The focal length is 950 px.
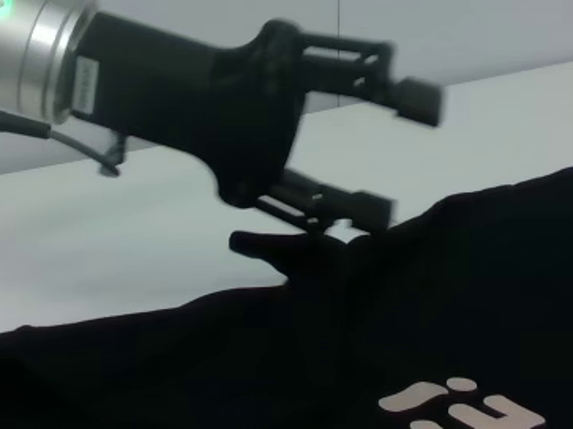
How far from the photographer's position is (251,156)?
454 millimetres

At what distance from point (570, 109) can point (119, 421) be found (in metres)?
0.694

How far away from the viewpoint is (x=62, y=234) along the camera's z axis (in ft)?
2.219

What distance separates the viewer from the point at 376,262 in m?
0.600

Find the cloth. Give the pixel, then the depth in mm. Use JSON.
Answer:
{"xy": [534, 295], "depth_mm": 565}

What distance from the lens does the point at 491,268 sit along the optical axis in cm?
59.8

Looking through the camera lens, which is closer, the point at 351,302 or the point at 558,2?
the point at 351,302

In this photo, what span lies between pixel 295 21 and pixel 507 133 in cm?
23.9

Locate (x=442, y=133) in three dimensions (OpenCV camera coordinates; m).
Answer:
(0.148, -0.077, 0.914)

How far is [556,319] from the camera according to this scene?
53.7cm

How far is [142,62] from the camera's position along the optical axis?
0.441 metres

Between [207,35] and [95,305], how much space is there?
1.389 ft

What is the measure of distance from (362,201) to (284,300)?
0.266 ft

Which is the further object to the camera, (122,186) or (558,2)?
(558,2)

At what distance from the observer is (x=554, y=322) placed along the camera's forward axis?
0.533 meters

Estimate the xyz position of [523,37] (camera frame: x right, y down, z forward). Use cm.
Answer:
(28.2, -21.3, 115.4)

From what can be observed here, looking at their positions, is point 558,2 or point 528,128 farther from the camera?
point 558,2

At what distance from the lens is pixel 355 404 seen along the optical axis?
0.452m
